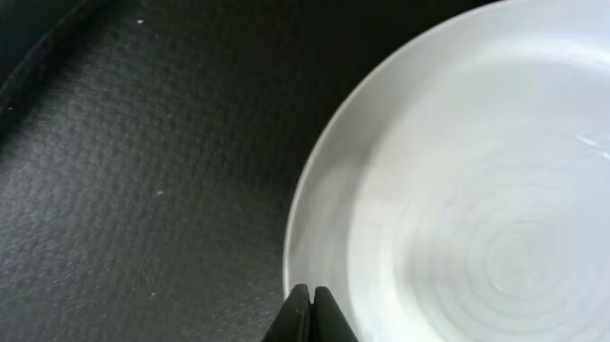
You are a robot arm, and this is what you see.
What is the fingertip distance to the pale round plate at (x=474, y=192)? 3.2 in
